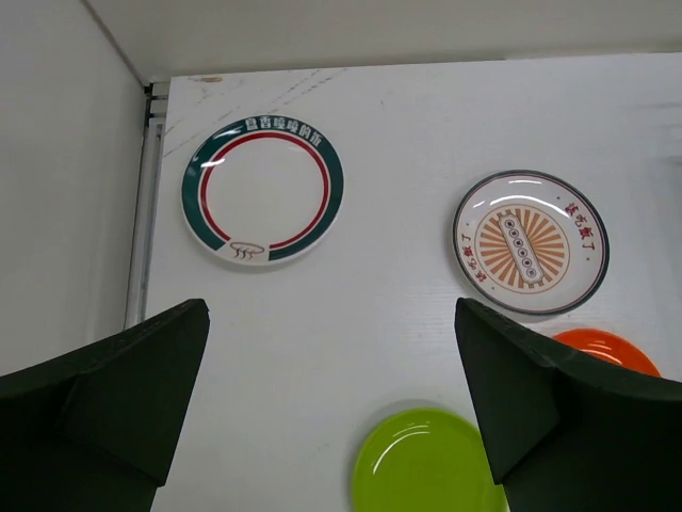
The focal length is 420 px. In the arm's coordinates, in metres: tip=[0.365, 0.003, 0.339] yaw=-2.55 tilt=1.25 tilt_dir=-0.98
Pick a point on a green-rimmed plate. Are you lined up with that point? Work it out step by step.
Green-rimmed plate: pixel (261, 189)
Where the gripper would land if lowered straight down: (345, 380)
Error right in the image ≈ -0.102 m
Error up in the image ≈ 0.231 m
Image right, in the arm's axes = (cos(yaw), sin(yaw)) = (cos(-2.55), sin(-2.55)) = (-0.830, -0.558)
Image up, in the arm's axes = (-sin(yaw), cos(yaw)) = (0.558, -0.830)
Move = error right × image right + error up × image up = -0.102 × (-0.830, -0.558) + 0.231 × (0.558, -0.830) = (0.214, -0.135) m
Target = tip + move = (0.365, 0.003) + (0.214, -0.135) = (0.579, -0.132) m
Distance to move = √(0.214² + (-0.135)²) = 0.253 m
Lined up (within 0.02 m)? 0.253 ≥ 0.02, so no
